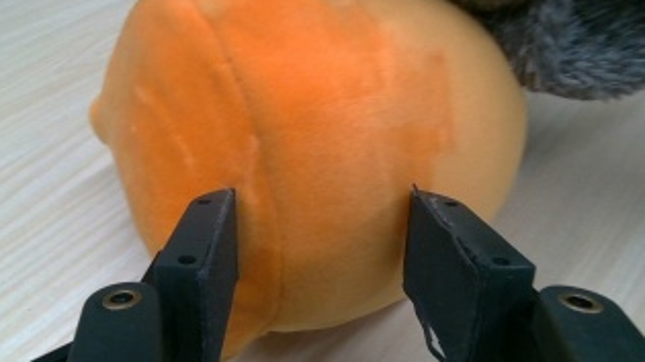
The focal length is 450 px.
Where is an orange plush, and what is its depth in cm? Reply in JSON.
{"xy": [310, 88], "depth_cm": 11.5}
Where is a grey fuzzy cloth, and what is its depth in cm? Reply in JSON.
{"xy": [603, 25], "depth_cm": 14.8}
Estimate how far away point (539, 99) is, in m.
0.228
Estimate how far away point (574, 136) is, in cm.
20.9
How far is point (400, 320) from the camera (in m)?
0.157
